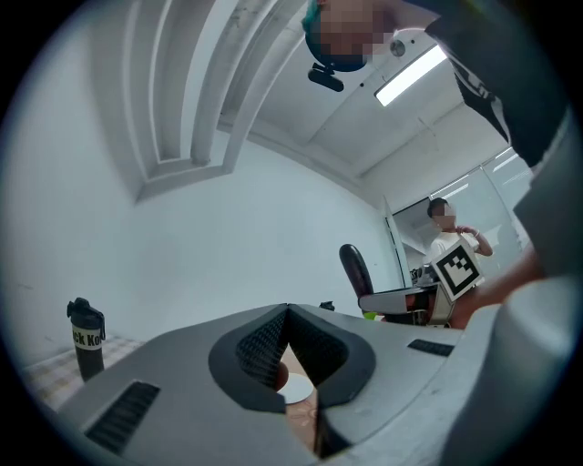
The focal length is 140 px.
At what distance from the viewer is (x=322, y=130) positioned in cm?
207.9

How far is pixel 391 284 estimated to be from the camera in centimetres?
173.8

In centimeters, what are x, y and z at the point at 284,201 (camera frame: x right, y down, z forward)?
(-6.6, -26.3, 118.9)

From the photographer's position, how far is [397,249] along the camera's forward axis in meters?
2.130

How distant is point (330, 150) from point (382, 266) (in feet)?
7.552

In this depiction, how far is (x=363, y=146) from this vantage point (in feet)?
7.493

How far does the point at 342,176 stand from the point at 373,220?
1082mm

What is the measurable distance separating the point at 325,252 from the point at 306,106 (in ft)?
6.900

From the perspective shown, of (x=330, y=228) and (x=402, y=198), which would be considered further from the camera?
(x=402, y=198)

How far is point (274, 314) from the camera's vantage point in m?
0.083

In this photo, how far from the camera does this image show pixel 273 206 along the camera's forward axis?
1.107 metres

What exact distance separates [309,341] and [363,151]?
3.245 metres

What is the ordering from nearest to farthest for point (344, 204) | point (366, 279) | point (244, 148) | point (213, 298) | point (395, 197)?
point (366, 279)
point (213, 298)
point (244, 148)
point (344, 204)
point (395, 197)

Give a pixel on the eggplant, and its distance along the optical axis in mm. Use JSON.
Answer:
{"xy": [355, 272], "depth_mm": 247}

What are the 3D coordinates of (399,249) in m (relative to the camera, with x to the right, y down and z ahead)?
(1.843, 0.318, 2.003)

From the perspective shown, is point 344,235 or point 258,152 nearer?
point 258,152

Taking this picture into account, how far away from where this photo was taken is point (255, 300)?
75.4 cm

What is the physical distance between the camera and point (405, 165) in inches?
82.92
